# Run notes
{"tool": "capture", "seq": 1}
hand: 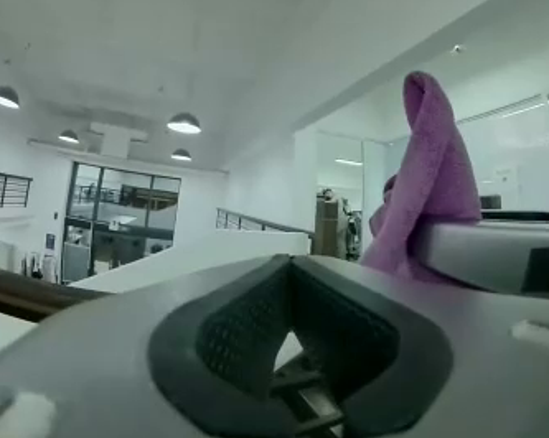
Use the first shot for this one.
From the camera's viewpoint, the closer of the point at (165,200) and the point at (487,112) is the point at (487,112).
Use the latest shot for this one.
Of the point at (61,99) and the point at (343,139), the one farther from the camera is the point at (61,99).
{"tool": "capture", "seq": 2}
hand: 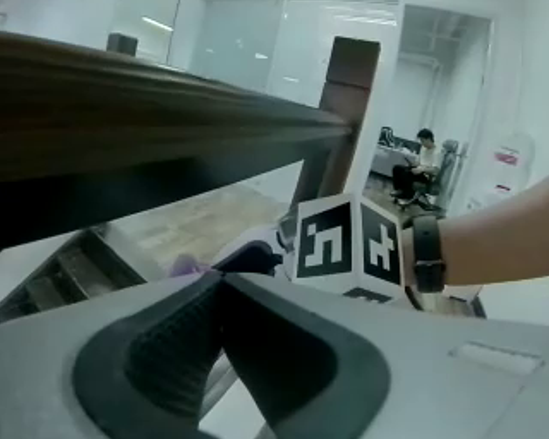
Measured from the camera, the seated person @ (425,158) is 3.5 m away.
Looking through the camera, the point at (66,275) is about 1.3 m away.
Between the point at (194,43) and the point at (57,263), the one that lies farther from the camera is the point at (194,43).
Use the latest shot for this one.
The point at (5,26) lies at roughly 2.5 m from the camera.
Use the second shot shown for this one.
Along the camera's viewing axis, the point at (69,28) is 1.5 m out.
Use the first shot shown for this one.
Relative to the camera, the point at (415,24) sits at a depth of 1.0 m.
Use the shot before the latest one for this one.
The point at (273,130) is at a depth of 3.1 m.
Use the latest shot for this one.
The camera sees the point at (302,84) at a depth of 2.5 m.
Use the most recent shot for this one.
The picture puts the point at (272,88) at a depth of 2.6 m.
